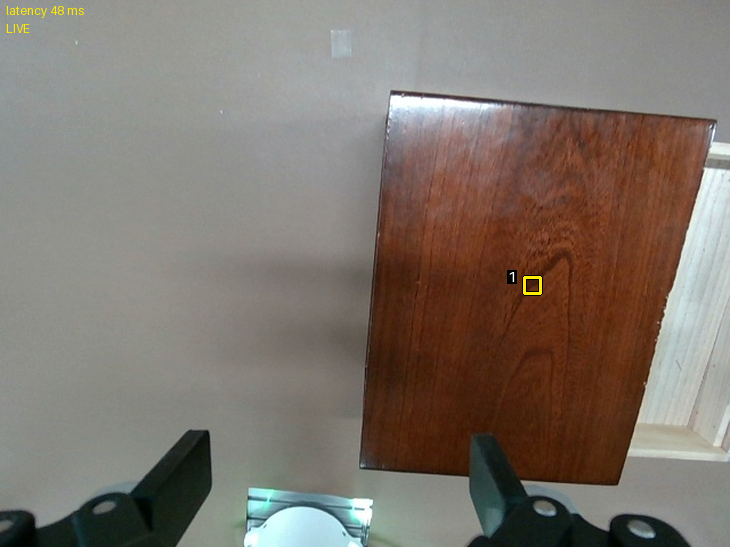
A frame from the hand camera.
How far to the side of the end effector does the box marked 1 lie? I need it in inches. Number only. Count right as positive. +5.9
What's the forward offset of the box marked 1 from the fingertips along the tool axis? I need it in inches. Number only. 8.6
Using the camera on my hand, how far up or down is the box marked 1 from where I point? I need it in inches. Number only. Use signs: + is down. -1.5
